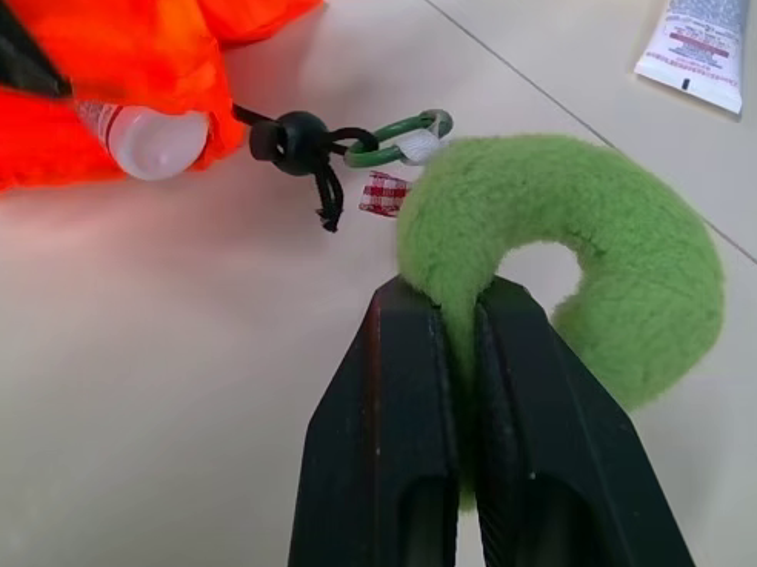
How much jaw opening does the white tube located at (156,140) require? approx. 3.3 cm
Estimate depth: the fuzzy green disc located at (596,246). approx. 9.2 cm
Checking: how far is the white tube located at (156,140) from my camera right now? approx. 19.5 cm
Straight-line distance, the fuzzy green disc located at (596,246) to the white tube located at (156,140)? approx. 15.2 cm
